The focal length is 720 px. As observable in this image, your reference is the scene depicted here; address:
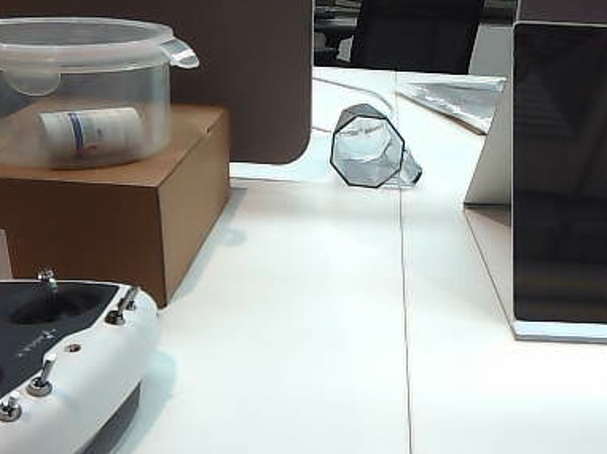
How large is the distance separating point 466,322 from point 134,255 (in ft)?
0.755

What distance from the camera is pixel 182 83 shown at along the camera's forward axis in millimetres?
684

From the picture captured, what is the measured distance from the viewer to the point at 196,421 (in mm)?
390

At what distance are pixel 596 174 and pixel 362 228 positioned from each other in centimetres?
21.5

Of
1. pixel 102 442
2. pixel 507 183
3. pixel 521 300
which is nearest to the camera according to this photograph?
pixel 102 442

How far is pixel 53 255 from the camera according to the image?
1.620 feet

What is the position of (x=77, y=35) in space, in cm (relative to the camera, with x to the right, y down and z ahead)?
(-16.1, -13.7, 54.7)

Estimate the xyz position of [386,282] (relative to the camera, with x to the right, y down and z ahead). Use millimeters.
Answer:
(64, 43, 554)

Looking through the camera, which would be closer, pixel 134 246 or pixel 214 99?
pixel 134 246

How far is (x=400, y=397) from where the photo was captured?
41.4cm

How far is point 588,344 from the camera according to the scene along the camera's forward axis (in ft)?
1.556

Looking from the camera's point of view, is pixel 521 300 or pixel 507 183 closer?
pixel 521 300

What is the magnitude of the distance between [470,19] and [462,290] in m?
2.486

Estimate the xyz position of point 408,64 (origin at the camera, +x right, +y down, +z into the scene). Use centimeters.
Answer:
(42.3, -65.2, 291.9)

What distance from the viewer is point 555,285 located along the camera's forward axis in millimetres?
496

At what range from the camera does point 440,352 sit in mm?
460

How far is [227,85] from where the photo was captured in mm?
685

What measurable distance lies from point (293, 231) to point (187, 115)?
0.450 feet

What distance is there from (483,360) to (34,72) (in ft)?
1.083

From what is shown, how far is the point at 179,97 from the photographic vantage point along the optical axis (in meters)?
0.690

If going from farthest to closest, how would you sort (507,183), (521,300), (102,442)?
(507,183), (521,300), (102,442)

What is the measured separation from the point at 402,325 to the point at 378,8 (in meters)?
2.556
